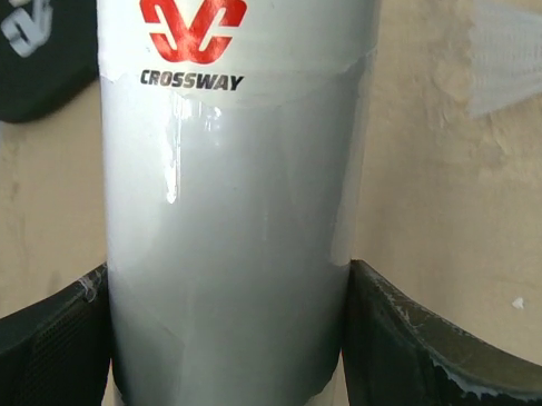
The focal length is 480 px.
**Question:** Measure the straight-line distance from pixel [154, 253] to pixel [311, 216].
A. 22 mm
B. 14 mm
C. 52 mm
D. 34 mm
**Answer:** D

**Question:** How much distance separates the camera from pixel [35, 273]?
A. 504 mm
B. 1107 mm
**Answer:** A

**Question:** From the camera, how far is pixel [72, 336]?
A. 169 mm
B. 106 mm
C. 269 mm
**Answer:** B

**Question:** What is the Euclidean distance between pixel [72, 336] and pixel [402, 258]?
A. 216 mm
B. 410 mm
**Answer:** A

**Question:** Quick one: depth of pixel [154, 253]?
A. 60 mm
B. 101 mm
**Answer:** B

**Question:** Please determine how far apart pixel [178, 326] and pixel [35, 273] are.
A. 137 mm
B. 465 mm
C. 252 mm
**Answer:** B

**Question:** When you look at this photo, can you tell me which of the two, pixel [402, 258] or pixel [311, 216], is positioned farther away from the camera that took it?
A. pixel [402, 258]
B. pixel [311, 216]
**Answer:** A

